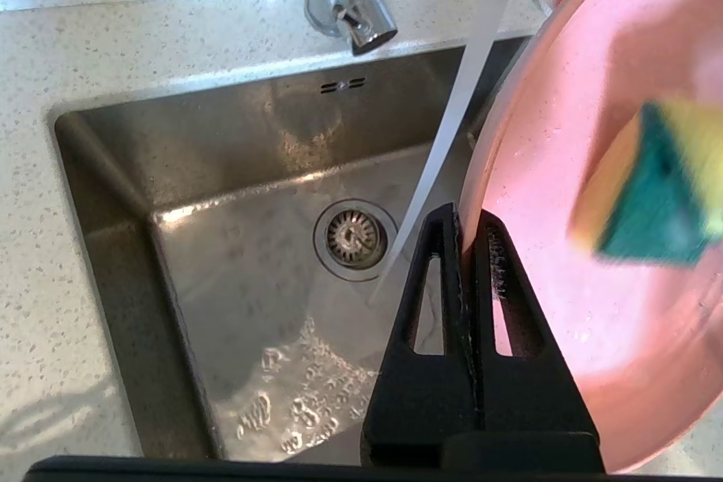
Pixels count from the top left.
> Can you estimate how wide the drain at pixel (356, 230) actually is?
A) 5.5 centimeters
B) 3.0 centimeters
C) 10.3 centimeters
C
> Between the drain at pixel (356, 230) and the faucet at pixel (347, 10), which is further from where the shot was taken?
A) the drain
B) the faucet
A
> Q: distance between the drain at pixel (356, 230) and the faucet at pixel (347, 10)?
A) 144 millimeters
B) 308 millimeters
B
